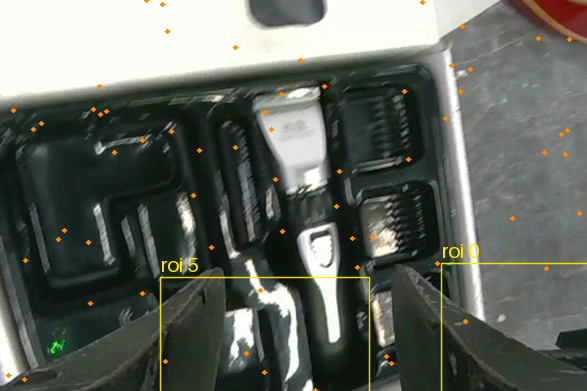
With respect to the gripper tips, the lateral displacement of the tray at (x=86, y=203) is 114 mm left.
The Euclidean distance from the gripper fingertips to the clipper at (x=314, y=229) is 151 mm.
